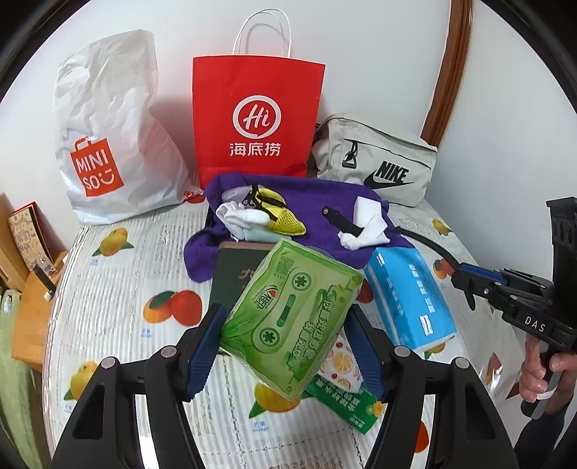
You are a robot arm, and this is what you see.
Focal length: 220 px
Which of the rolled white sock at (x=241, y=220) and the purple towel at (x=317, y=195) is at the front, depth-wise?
The rolled white sock.
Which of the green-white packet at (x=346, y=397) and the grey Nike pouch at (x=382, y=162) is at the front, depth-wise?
The green-white packet.
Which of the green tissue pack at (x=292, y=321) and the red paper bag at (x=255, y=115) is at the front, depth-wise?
The green tissue pack.
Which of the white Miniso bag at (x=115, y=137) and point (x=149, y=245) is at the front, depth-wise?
The white Miniso bag at (x=115, y=137).
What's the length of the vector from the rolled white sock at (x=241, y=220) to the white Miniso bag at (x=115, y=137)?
Roughly 0.227m.
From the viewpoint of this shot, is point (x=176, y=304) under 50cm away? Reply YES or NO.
YES.
